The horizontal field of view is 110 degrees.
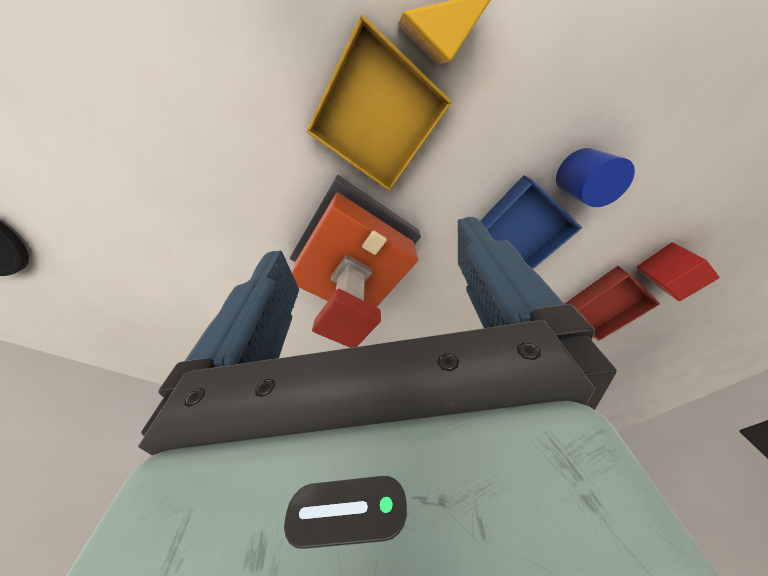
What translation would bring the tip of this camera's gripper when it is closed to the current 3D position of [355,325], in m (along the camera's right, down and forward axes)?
(-0.015, 0.046, 0.055)

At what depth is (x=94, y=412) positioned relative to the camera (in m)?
0.654

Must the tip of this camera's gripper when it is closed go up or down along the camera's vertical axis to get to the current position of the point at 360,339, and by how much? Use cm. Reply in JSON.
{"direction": "down", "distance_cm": 5.9}

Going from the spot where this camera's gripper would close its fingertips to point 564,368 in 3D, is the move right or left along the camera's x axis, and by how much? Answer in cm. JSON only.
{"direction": "right", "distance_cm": 4.3}

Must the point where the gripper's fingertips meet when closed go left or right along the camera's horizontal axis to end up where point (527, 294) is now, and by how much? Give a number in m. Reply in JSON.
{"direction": "right", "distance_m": 0.052}

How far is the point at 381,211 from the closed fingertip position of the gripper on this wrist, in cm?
14.5

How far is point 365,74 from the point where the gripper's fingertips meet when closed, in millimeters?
178

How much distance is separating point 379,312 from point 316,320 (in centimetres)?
5.0

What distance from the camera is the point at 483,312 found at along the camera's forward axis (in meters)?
0.116

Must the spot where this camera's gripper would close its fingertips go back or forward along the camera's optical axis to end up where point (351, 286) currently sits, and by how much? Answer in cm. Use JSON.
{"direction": "forward", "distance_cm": 8.0}

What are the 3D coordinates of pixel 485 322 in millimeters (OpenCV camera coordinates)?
(42, 14, 112)

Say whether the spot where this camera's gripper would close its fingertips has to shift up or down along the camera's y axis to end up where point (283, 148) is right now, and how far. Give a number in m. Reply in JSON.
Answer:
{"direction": "up", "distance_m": 0.117}

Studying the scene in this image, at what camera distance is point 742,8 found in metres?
0.213

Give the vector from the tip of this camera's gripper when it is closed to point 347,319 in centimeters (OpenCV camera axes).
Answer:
(-2.1, 4.1, 5.1)

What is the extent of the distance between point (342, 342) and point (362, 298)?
0.040m

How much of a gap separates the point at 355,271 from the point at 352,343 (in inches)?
2.74

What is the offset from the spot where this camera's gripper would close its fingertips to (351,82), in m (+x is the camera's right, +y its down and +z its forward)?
(-0.021, -0.157, 0.077)

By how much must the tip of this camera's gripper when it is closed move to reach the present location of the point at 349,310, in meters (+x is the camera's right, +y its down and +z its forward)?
(-0.019, 0.034, 0.045)

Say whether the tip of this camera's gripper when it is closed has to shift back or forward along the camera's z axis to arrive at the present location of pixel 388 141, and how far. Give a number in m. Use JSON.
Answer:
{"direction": "forward", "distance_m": 0.105}

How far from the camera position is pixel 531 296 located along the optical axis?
8.6 centimetres
